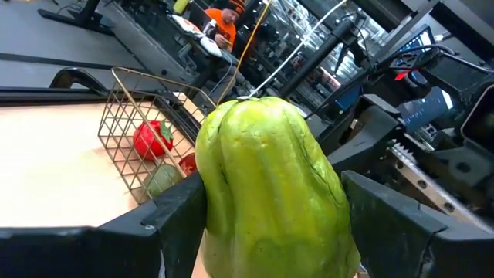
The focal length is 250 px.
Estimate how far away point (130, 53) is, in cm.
282.1
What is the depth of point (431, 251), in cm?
5.4
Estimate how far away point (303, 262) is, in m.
0.084
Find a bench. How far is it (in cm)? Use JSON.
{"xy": [54, 161], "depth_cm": 32.9}
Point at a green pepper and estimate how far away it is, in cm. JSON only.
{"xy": [270, 177], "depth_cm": 8.5}
